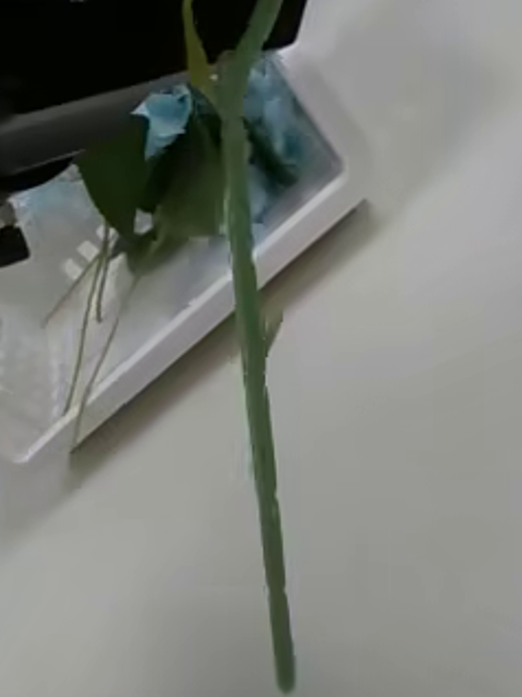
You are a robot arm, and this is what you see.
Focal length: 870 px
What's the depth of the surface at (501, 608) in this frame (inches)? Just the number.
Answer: 13.7
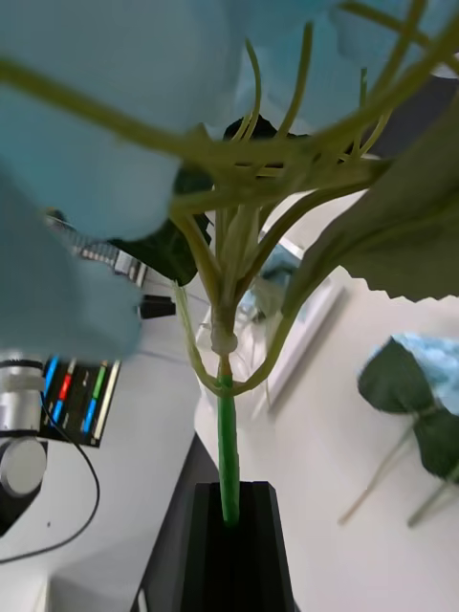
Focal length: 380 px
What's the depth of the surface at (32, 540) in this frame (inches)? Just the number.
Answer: 92.4
